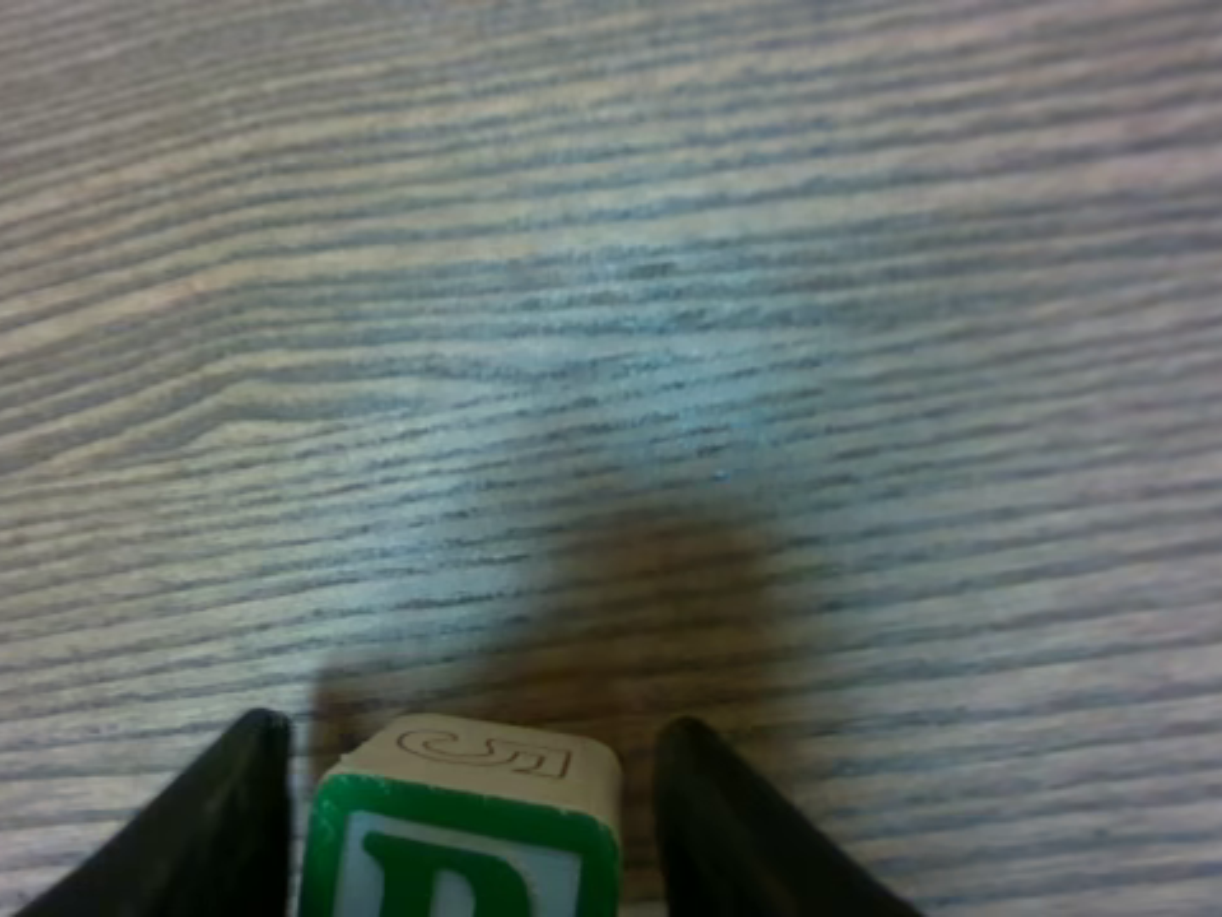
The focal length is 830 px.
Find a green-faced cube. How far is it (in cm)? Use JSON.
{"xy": [464, 824], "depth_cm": 7.5}
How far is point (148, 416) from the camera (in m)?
0.120
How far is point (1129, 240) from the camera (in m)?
0.104
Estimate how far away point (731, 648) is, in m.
0.105
